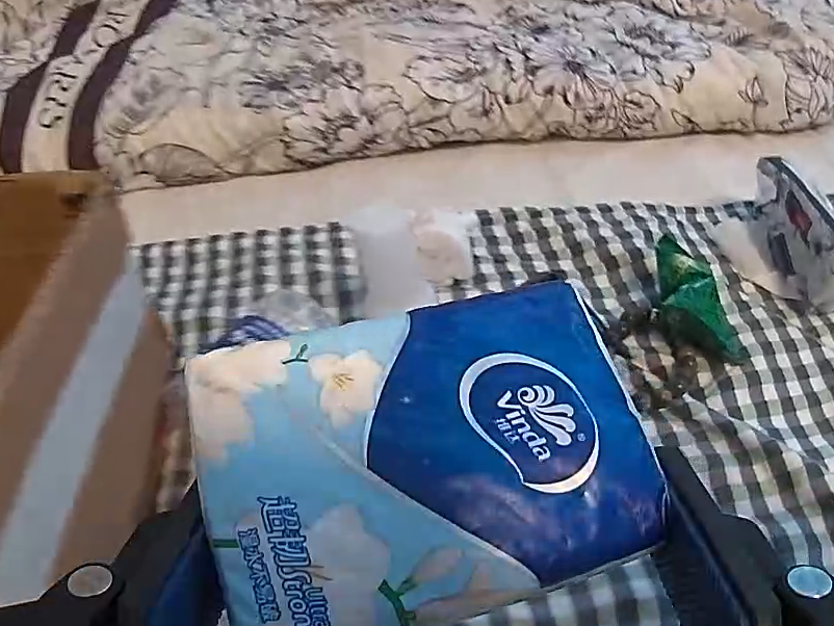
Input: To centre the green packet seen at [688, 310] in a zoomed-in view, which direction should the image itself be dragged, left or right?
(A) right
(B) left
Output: B
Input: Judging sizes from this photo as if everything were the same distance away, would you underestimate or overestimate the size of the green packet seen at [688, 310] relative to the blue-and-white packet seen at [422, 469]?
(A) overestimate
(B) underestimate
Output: B
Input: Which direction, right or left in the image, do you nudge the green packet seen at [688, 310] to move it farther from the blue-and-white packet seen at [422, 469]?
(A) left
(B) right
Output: B
